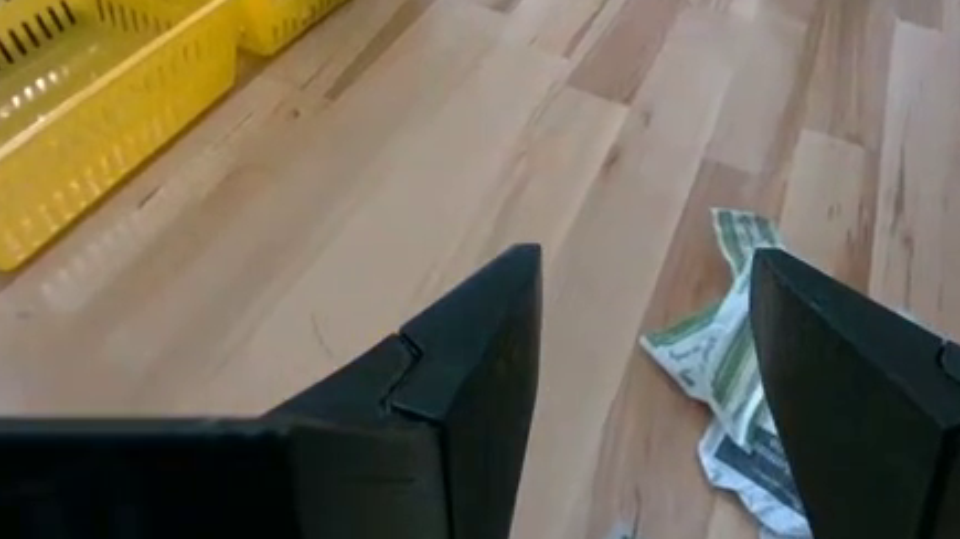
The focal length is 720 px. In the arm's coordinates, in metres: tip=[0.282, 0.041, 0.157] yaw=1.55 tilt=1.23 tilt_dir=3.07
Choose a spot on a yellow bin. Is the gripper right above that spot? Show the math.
Yellow bin: at (58, 36)
Where the gripper would land: below the image
Error right in the image ≈ -0.258 m
Error up in the image ≈ 0.239 m
Image right, in the arm's axes = (cos(yaw), sin(yaw)) = (cos(1.55), sin(1.55)) = (0.021, 1.000)
Image up, in the arm's axes = (-sin(yaw), cos(yaw)) = (-1.000, 0.021)
Move = error right × image right + error up × image up = -0.258 × (0.021, 1.000) + 0.239 × (-1.000, 0.021) = (-0.244, -0.253) m
New position = tip + move = (0.282, 0.041) + (-0.244, -0.253) = (0.038, -0.212) m
Distance to move = √((-0.244)² + (-0.253)²) = 0.351 m
Lined up (within 0.02 m)? 0.351 ≥ 0.02, so no
